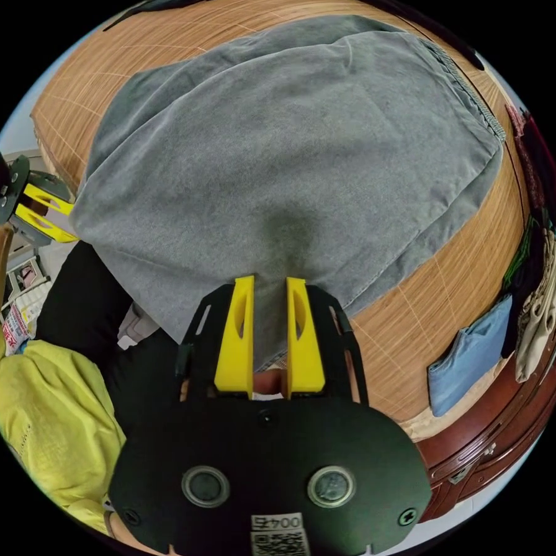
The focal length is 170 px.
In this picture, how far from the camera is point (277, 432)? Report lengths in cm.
3.8 centimeters

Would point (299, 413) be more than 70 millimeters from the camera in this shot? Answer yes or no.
No

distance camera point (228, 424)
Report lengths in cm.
3.9 centimeters

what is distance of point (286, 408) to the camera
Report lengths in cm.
4.5 centimeters

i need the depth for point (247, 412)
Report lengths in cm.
4.3 centimeters

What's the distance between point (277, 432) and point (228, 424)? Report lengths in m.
0.015 meters

